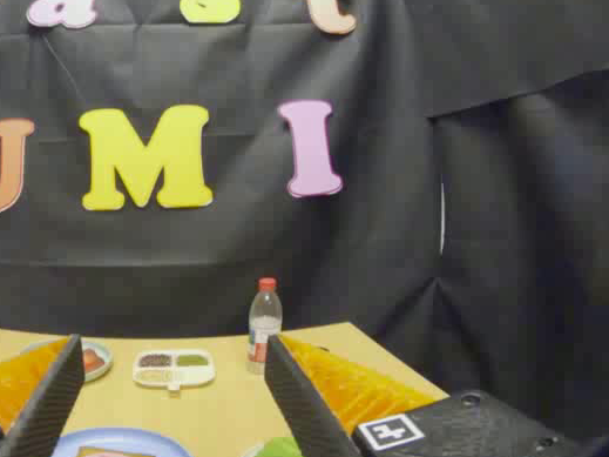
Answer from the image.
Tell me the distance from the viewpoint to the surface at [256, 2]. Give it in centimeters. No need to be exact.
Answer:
It's 98 cm away.
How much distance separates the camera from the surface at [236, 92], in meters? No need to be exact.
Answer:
The camera is 0.99 m from the surface at [236, 92].
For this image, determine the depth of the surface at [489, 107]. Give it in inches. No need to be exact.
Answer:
About 36 in from the camera.
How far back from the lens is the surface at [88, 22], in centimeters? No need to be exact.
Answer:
Maybe 80 cm.
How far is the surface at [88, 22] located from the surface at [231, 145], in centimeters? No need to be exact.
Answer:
Approximately 61 cm.
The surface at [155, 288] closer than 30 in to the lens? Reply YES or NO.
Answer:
NO
